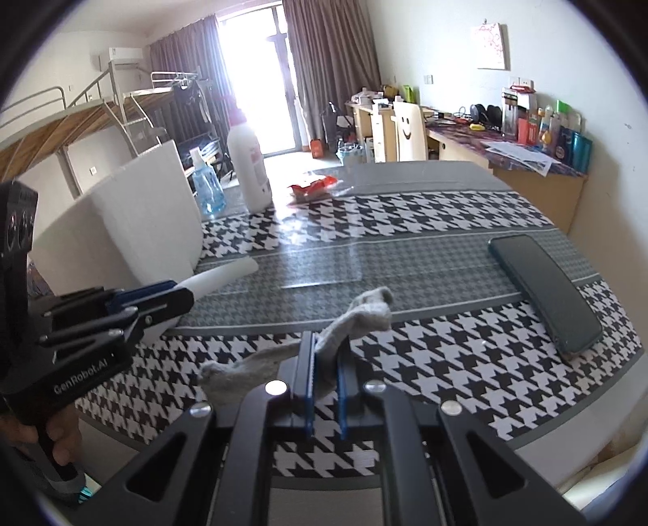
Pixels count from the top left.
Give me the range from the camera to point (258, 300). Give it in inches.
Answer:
Approx. 9.2 inches.
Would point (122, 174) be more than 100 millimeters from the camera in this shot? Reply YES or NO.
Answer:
YES.
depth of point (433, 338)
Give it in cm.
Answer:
Approx. 17.4 centimeters.
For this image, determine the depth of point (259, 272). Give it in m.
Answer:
Approx. 0.265 meters.
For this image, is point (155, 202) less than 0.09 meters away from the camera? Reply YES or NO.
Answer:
NO.
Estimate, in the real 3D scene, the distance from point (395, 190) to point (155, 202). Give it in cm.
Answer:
Approx. 33.6 centimeters.
